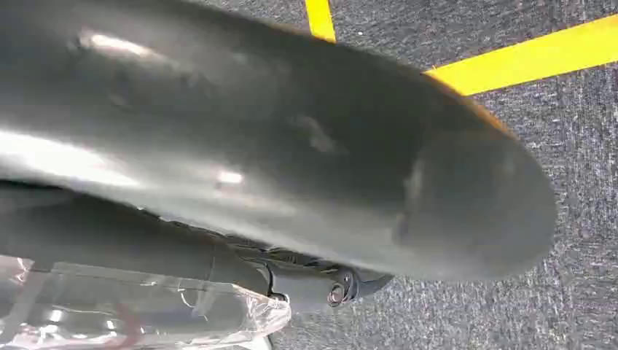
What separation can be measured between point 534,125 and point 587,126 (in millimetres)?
59

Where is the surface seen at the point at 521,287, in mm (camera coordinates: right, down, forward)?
(353, 184, 520)

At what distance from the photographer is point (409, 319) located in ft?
2.170

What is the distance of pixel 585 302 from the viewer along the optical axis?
0.474 meters

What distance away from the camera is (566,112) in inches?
16.99

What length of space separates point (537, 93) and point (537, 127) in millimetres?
48

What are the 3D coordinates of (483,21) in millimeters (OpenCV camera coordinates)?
(258, -231, 462)

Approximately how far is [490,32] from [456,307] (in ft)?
1.574

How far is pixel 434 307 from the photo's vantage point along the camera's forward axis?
0.621 metres

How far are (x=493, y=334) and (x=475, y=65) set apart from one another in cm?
47.2

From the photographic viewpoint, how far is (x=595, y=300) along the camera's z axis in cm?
46.6

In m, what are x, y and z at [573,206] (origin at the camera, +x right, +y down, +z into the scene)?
(0.383, 0.043, 0.452)

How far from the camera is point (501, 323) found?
553mm

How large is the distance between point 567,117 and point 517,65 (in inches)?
3.87

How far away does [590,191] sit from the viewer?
0.437m

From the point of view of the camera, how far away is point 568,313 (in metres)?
0.490

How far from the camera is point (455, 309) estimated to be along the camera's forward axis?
23.49 inches

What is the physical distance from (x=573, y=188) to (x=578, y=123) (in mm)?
92
